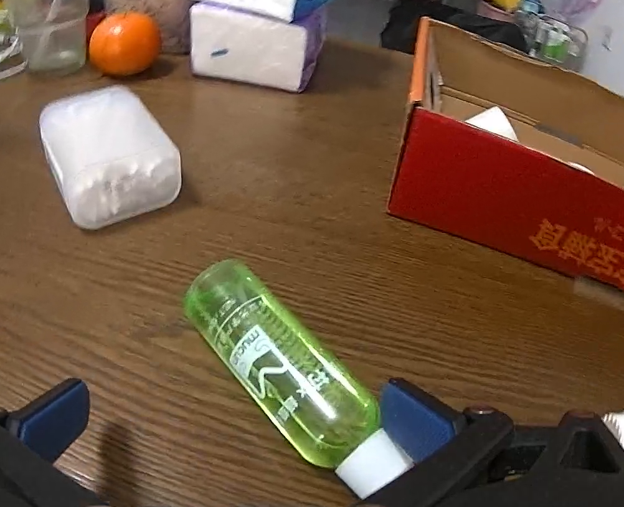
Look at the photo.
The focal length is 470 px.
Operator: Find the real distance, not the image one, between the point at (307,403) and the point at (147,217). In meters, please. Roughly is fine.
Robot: around 0.15 meters
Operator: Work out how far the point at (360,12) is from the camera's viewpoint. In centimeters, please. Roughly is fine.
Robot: around 343 centimeters
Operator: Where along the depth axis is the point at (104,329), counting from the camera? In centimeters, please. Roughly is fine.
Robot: around 19 centimeters
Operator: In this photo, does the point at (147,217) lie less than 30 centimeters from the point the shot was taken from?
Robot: yes
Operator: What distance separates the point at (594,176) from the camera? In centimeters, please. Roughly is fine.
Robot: around 21 centimeters
